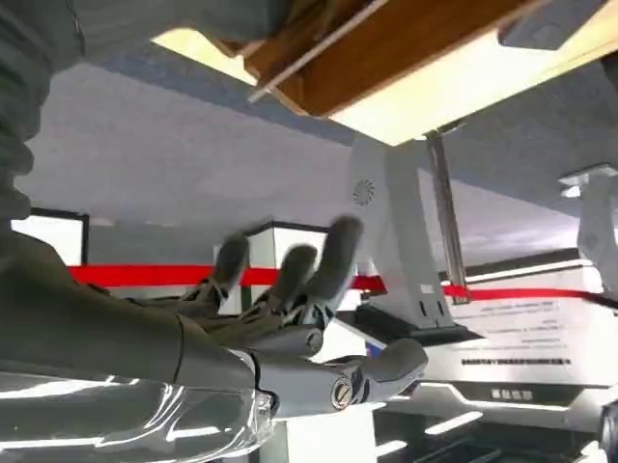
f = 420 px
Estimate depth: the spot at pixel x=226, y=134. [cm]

Roughly 202.8 centimetres.

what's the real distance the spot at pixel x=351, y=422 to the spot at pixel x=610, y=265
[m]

Roughly 2.331 metres.

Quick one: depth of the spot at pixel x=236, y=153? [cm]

Roughly 225.5 centimetres.

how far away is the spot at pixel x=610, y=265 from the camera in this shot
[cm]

Roughly 280.9 centimetres.

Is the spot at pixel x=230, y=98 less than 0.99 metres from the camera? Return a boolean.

False

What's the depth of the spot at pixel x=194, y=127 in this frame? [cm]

Roughly 195.0 centimetres.

